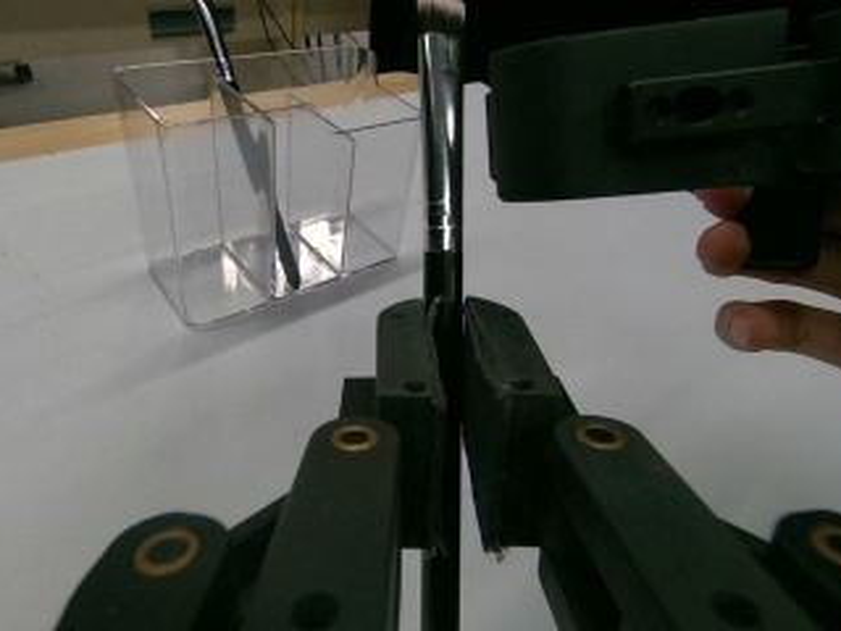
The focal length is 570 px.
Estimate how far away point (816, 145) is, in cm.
8.3
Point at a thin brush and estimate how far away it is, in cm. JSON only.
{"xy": [450, 343], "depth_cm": 9.1}
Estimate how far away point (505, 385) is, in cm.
7.8
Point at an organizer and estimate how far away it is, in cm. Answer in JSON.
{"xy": [298, 143], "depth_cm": 23.7}
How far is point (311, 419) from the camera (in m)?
0.239
